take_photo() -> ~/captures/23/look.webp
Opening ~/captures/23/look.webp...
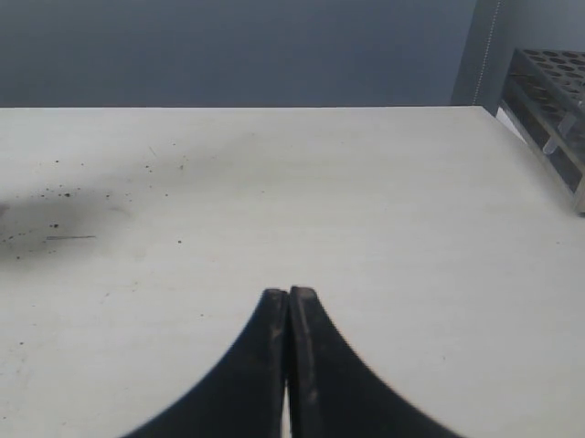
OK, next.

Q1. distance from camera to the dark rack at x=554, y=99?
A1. 54.1 cm.

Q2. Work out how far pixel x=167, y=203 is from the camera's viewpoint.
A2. 46.7 cm.

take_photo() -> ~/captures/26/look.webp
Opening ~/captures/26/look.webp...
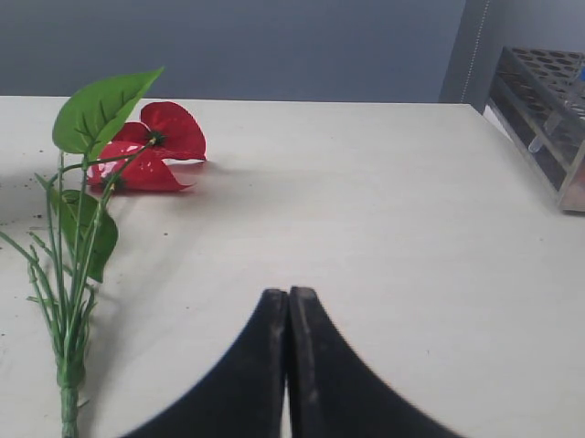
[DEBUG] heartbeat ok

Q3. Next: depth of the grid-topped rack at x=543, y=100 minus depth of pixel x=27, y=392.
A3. 24.8 cm.

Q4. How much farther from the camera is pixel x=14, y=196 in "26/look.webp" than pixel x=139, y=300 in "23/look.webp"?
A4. 9.1 cm.

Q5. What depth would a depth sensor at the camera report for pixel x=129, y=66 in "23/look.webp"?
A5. 92.4 cm.

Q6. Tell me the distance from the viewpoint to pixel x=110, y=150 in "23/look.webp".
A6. 55.7 cm.

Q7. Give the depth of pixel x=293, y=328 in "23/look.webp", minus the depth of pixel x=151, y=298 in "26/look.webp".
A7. -25.9 cm.

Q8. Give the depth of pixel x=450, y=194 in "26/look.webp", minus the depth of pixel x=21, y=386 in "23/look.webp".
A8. 20.1 cm.

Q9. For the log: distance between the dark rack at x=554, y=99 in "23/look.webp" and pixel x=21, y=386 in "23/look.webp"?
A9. 59.6 cm.

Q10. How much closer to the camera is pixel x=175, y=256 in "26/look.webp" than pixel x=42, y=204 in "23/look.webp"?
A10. 6.8 cm.

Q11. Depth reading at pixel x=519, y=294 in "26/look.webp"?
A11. 37.8 cm.

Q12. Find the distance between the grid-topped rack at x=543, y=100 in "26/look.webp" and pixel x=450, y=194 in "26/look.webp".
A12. 16.7 cm.

